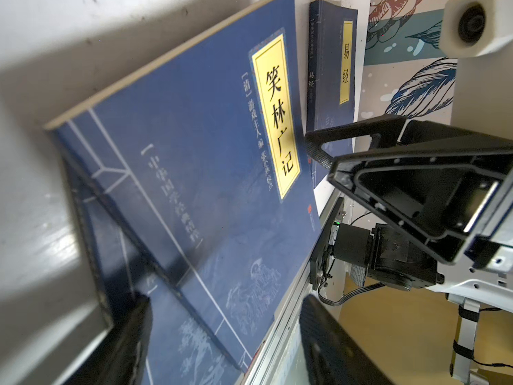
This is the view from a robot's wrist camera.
If the yellow label located at (270, 69) were turned to face the navy book located at (185, 359), would it be facing to the left or right in the photo?
=> left
Turn this photo 90° to the right: does the yellow label located at (270, 69) end up above or below the navy book located at (185, 359)?
=> below
